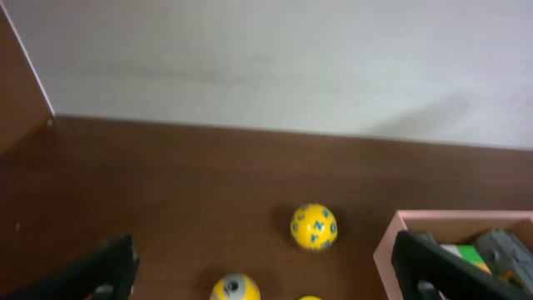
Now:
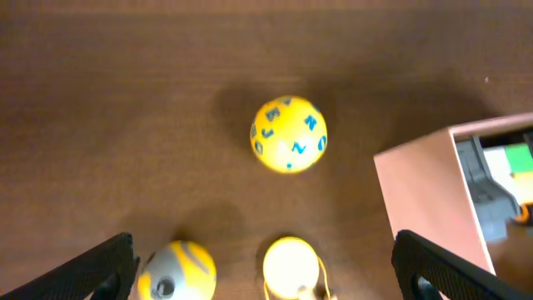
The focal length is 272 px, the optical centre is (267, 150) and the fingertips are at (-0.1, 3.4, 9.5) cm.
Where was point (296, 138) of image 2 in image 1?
[317, 220]
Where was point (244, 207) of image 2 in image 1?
[282, 275]
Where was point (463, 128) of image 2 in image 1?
[408, 214]
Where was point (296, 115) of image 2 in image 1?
[317, 208]
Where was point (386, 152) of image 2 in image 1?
[378, 246]
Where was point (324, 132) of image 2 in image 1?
[333, 221]
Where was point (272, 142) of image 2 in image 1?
[303, 223]
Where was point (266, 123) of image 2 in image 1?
[300, 212]
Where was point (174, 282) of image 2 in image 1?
[238, 284]
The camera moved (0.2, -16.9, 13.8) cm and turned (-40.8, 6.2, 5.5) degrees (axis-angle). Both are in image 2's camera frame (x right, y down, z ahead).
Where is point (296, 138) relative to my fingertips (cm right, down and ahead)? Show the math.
In image 1: (317, 220)
Lens distortion: small
Without the rotation = (317, 220) rotated by (40.8, -6.2, -5.5) degrees = (286, 11)
Shift in y = 11 - 138 = -127 px
Pixels from centre = 11 - 150 = -139 px
Depth = (focal length * move down - pixels from centre * move ahead) / shift = (272 * (-16.9) - (-139) * 13.8) / (-127) = (-4596.8 - (-1918.2)) / (-127) = -2678.6 / (-127) = 21.1 cm
Right of the camera = (x - centre x) * depth / focal length = (296 - 267) * 21.1 / 272 = 2.2 cm
Down from the camera = (y - centre y) * depth / focal length = (138 - 150) * 21.1 / 272 = -0.9 cm
From the fingertips = (right, down, depth) - fingertips = (2.2, -0.9, 21.1) - (-0.1, 3.4, 9.5) = (2.3, -4.3, 11.6) cm
Would closing now pinch that exact spot? no
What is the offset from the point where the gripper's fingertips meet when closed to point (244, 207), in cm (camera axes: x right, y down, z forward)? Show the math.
In image 1: (282, 275)
Lens distortion: small
Without the rotation = (282, 275) rotated by (40.8, -6.2, -5.5) degrees = (253, 71)
Shift in y = 71 - 207 = -136 px
Pixels from centre = 71 - 150 = -79 px
Depth = (focal length * move down - pixels from centre * move ahead) / shift = (272 * (-16.9) - (-79) * 13.8) / (-136) = (-4596.8 - (-1090.2)) / (-136) = -3506.6 / (-136) = 25.8 cm
Right of the camera = (x - centre x) * depth / focal length = (244 - 267) * 25.8 / 272 = -2.2 cm
Down from the camera = (y - centre y) * depth / focal length = (207 - 150) * 25.8 / 272 = 5.4 cm
From the fingertips = (right, down, depth) - fingertips = (-2.2, 5.4, 25.8) - (-0.1, 3.4, 9.5) = (-2.1, 2.0, 16.3) cm
Would closing now pinch that exact spot? no
